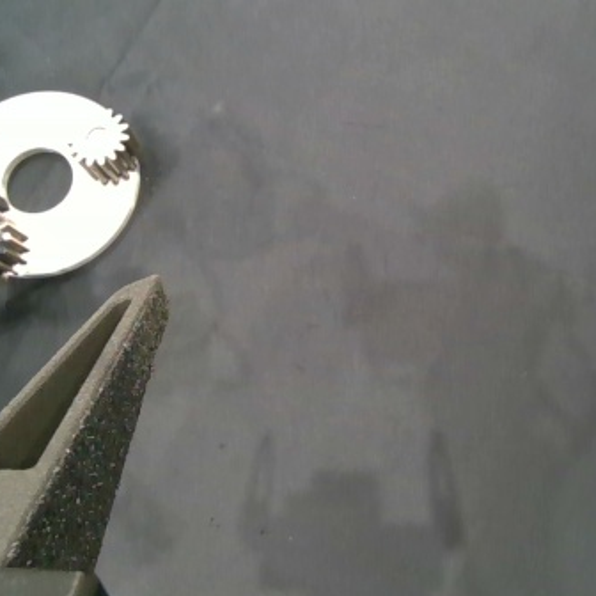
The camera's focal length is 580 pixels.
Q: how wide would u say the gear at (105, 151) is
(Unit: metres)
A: It's about 0.04 metres across.
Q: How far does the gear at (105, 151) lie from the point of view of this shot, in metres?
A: Depth: 0.39 metres.
